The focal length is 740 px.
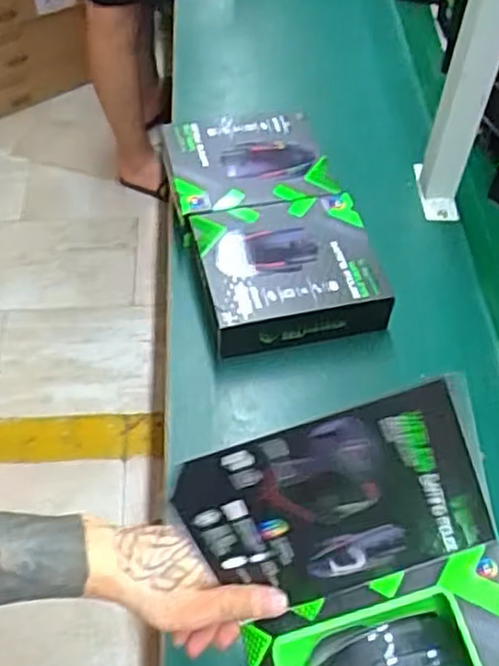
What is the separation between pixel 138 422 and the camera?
1.517 meters

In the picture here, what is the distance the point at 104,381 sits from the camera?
5.203 feet

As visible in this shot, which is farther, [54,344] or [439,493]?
[54,344]

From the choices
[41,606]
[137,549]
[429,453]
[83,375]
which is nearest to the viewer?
[429,453]

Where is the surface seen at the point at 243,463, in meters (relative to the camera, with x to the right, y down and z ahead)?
(-0.004, 0.073, 0.414)

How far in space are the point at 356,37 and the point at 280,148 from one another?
13.80 inches

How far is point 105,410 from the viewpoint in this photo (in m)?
1.562

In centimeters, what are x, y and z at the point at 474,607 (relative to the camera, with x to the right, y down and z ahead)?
(14.1, 17.2, 46.5)

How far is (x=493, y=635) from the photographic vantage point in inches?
17.88

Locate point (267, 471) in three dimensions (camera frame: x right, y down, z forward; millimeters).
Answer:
(10, 79, 421)

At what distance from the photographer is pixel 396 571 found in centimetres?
48.6

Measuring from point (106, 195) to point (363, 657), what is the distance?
155.0cm

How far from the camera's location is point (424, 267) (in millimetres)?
861

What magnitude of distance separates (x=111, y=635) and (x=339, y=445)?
1.007 m

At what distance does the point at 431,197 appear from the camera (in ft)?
2.872

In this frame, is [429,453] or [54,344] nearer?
[429,453]

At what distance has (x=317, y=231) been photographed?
0.787m

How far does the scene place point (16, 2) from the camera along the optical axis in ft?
6.079

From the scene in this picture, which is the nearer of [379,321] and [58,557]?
[58,557]

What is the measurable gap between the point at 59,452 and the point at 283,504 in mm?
1085

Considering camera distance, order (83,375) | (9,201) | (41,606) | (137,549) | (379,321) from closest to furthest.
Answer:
(137,549)
(379,321)
(41,606)
(83,375)
(9,201)

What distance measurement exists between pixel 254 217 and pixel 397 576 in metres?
0.434

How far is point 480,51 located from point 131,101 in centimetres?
116.2
